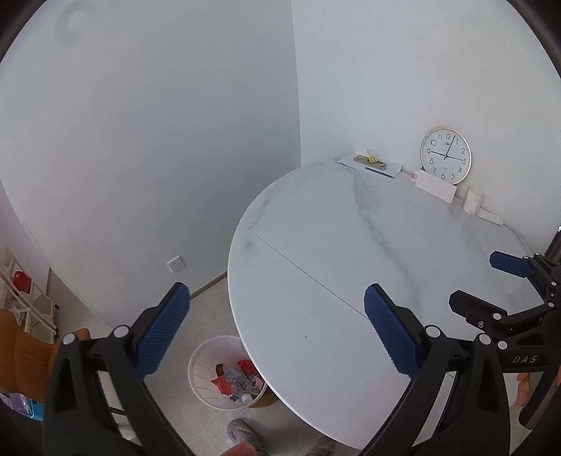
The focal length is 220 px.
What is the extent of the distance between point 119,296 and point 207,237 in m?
0.657

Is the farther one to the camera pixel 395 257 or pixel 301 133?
pixel 301 133

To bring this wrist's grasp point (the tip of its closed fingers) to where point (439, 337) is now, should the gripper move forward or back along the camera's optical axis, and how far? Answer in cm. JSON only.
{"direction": "back", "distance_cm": 5.6}

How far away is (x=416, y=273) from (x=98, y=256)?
1282mm

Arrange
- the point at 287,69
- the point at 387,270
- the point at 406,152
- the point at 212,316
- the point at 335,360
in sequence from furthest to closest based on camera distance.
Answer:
1. the point at 212,316
2. the point at 287,69
3. the point at 406,152
4. the point at 387,270
5. the point at 335,360

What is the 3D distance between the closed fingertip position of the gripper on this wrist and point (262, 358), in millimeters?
331

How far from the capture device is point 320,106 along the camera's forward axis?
1.113m

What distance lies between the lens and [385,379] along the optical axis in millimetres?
303

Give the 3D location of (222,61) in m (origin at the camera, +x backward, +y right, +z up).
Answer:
(-0.788, -0.258, 0.798)

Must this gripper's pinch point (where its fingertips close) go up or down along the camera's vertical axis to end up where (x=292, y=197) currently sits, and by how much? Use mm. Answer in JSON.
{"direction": "up", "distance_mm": 149}

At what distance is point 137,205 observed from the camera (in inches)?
33.90

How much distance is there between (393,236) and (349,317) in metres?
0.317

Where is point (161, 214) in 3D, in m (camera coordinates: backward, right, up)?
(-0.969, -0.572, 0.069)

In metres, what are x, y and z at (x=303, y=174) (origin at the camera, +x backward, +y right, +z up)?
(-0.920, 0.120, 0.233)

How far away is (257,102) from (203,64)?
0.381 meters

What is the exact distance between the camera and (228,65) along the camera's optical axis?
0.818 metres

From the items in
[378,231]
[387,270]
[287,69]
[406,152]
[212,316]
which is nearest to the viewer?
[387,270]

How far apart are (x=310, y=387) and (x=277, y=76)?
136.1 cm

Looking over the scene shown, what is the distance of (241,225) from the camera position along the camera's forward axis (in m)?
0.687

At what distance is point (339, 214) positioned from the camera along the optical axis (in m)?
0.695

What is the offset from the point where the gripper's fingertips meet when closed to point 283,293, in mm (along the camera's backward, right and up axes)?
(-358, 17, -118)

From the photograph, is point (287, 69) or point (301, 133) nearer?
point (287, 69)

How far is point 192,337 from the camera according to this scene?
112.2 cm

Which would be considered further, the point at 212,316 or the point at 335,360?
the point at 212,316

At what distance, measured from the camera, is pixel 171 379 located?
0.907m

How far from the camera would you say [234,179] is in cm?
118.1

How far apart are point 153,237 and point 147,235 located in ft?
0.123
